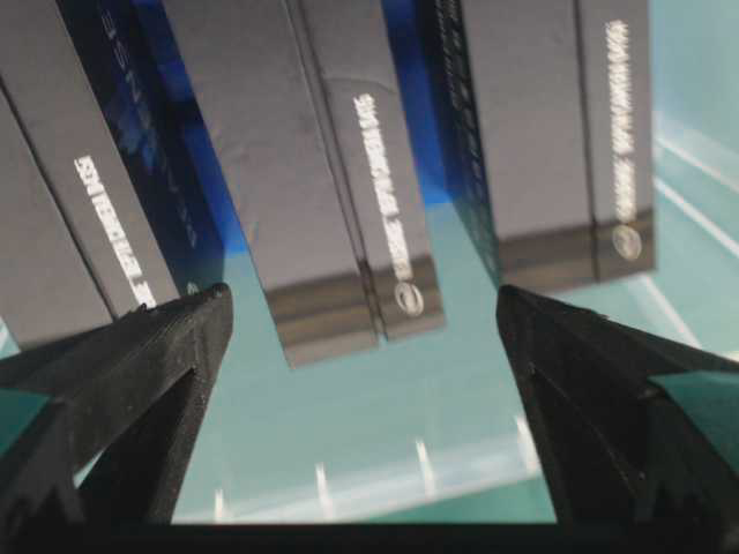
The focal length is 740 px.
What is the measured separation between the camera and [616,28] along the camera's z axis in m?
0.203

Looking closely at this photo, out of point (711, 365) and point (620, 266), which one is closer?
point (711, 365)

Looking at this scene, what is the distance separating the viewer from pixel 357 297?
23.4 cm

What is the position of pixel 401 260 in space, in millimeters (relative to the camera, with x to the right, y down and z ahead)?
(14, -4, 230)

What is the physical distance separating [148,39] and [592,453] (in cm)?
22.5

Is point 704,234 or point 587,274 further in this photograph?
point 704,234

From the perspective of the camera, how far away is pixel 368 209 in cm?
22.0

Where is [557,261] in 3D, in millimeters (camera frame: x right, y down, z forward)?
(64, -3, 237)

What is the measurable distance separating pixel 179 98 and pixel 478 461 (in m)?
0.180

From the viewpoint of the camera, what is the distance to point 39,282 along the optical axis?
21.9 centimetres

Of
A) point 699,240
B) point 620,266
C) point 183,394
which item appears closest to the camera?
point 183,394

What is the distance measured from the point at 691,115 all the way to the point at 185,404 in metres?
0.238

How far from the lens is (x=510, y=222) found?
22.9 centimetres

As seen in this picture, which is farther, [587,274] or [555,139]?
[587,274]

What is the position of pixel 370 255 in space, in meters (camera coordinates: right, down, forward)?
(0.004, -0.005, 0.228)

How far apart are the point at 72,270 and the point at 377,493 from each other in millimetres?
111

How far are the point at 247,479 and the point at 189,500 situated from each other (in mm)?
18

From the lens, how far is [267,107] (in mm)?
202

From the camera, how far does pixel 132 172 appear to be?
0.212m

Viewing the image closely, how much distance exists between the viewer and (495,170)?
0.721 feet

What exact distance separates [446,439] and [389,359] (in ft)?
0.142

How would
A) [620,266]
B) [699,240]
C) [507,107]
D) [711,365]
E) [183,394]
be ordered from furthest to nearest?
[699,240], [620,266], [507,107], [183,394], [711,365]

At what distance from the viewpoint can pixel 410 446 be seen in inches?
8.60
